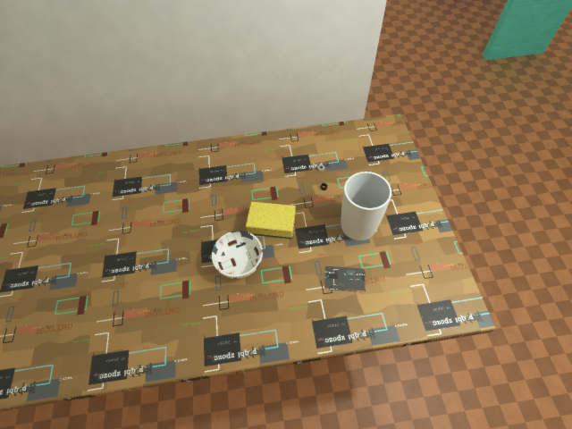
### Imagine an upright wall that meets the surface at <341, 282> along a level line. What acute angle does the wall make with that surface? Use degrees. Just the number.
90

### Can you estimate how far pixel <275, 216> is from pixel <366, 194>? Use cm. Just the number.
21.2

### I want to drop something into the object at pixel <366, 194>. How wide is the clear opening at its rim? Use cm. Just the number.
8.8

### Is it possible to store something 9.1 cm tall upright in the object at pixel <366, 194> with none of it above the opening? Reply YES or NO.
YES

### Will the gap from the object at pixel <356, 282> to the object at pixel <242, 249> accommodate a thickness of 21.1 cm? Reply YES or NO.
NO

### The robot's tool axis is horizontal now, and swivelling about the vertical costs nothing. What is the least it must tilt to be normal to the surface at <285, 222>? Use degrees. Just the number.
90

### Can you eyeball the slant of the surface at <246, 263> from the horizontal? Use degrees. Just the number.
0

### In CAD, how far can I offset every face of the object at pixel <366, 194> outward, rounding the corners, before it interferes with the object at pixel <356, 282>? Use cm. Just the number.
6.9

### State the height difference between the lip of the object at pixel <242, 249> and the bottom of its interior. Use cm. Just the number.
3.5

